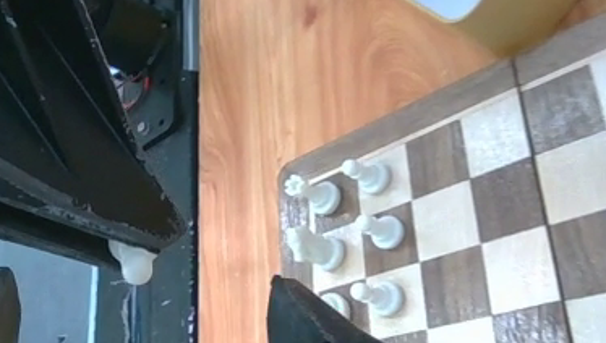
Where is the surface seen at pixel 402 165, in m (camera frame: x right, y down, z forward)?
(0.046, -0.002, 0.352)

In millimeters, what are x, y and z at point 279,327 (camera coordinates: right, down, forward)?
(-5, 28, 127)

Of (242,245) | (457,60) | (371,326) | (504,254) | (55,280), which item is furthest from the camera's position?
(55,280)

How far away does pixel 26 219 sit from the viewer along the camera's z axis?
0.179 m

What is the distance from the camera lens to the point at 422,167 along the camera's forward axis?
343mm

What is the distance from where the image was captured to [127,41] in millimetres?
557

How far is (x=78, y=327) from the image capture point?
0.551m

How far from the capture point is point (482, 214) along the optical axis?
0.314 metres

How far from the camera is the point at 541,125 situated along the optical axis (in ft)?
1.014

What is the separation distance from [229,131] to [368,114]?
0.125 m

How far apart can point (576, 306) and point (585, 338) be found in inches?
0.48

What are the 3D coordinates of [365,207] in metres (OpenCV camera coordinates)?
(0.029, 0.019, 0.359)

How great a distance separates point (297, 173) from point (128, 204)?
0.220 metres

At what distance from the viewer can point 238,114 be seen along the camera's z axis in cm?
49.9

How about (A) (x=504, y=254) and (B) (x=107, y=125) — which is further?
(A) (x=504, y=254)

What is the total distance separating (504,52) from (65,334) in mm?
413

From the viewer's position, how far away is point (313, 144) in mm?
438

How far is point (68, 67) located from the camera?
187 millimetres

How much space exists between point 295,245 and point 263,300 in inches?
3.57

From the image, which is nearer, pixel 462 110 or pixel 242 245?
pixel 462 110

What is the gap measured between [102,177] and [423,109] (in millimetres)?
206

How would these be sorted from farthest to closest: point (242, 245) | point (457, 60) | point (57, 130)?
point (242, 245) > point (457, 60) > point (57, 130)

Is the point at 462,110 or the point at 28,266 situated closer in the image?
the point at 462,110
